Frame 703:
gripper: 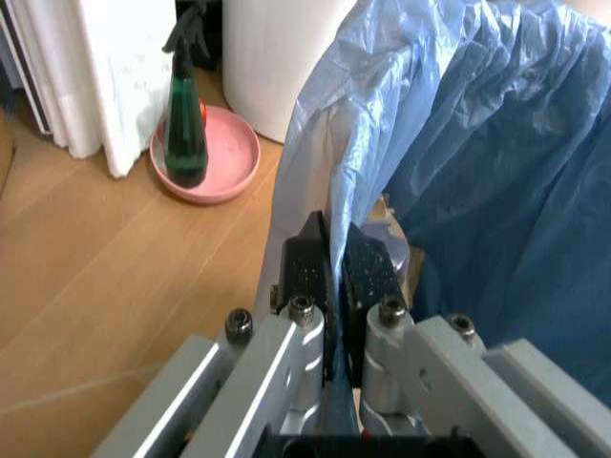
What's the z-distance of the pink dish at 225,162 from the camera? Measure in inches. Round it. about 26 inches
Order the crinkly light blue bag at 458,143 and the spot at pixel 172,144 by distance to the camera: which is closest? the crinkly light blue bag at 458,143
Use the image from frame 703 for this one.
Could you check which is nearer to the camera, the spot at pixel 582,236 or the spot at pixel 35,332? the spot at pixel 582,236
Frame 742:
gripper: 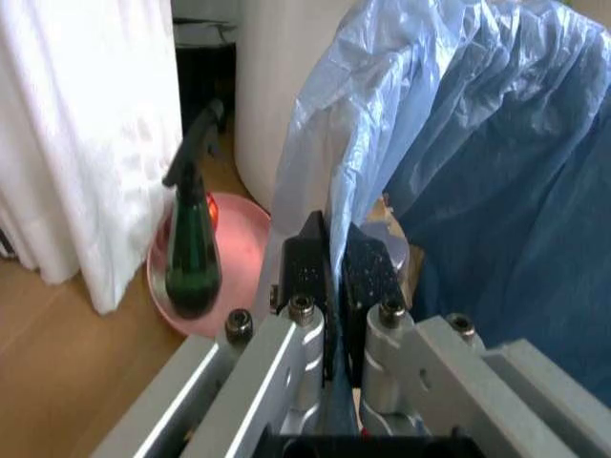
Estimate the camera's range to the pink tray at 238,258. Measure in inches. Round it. about 21 inches
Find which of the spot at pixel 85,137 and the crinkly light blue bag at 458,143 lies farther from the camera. the spot at pixel 85,137
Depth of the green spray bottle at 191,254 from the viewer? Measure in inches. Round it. about 16 inches
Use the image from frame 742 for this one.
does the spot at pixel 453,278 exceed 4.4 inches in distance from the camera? yes
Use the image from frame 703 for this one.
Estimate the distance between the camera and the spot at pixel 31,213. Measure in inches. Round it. about 20 inches
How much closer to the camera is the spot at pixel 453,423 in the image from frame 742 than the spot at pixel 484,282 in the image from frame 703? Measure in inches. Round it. 7 inches
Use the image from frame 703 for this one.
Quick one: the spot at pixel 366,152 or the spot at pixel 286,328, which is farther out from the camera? the spot at pixel 366,152
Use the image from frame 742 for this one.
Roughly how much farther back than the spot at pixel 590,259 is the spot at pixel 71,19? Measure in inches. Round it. about 3 inches
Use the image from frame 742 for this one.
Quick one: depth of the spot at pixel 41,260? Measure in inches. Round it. about 16 inches
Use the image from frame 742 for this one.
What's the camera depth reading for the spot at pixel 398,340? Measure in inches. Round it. about 3 inches
